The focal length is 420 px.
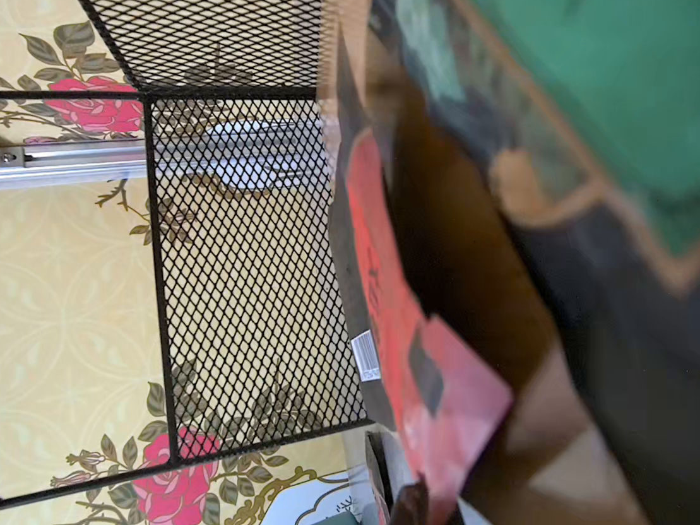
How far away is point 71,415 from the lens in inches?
25.22

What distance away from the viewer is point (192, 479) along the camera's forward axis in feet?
2.109

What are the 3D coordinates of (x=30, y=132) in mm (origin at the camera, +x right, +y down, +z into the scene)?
(-408, -158, 632)

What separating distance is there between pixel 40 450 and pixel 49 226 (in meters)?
0.283

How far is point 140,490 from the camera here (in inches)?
24.95

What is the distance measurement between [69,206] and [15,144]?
92 mm

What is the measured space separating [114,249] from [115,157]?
12.4 centimetres

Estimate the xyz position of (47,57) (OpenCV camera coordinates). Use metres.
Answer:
(-0.306, -0.198, 0.498)

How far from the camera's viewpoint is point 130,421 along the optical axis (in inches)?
25.49

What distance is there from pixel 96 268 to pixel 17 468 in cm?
25.4

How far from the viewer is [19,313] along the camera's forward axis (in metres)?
0.655

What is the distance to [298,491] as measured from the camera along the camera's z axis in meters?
0.654

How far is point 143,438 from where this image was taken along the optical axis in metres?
0.645

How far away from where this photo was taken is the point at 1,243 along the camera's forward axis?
668mm
